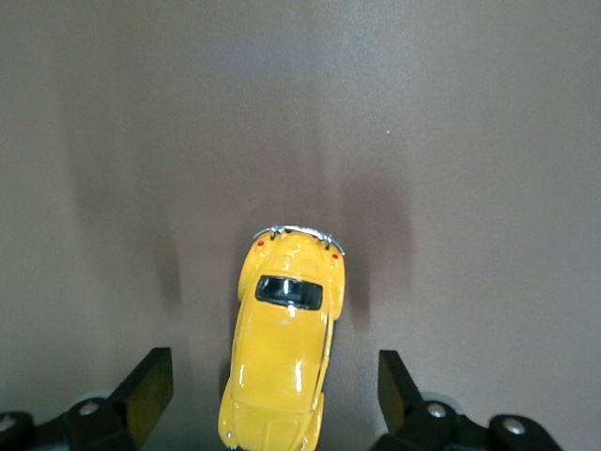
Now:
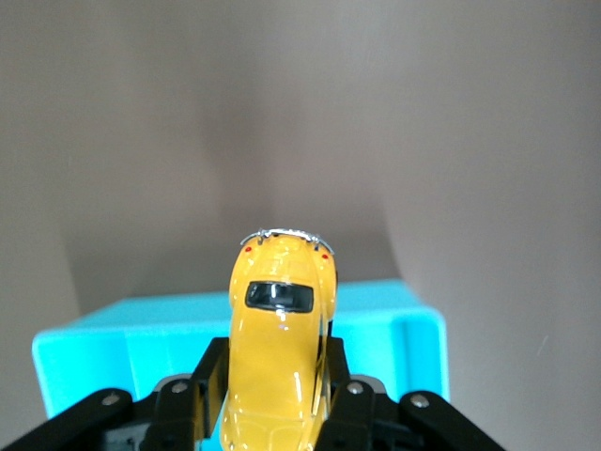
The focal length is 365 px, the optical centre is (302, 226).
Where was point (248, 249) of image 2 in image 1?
moved
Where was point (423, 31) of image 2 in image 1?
[498, 113]
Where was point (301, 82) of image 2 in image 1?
[249, 170]
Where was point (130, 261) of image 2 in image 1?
out of view
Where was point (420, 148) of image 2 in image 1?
[456, 328]
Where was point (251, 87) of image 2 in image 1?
[148, 164]
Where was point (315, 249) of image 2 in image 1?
moved
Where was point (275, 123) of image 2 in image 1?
[188, 239]
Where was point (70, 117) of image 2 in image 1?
out of view
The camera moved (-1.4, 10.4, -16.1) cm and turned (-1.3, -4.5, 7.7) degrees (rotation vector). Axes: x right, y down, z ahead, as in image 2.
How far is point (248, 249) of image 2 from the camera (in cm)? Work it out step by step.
In image 1: it moved, so can't triangulate
Estimated depth ~ 16.4 cm
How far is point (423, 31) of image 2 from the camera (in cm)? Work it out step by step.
In image 1: (498, 113)
Lens distortion: small
With the camera's turn undone = (498, 113) rotated by (1.3, 4.5, -7.7) degrees = (520, 70)
Disparity in x = 520 - 423 = 97 px
Pixels from centre = 520 - 302 = 218 px
Depth = (focal length * move right - pixels from centre * move ahead) / disparity = (365 * (-1.4) - 218 * (-16.1)) / 97 = (-511 - (-3509.8)) / 97 = 2998.8 / 97 = 30.9 cm
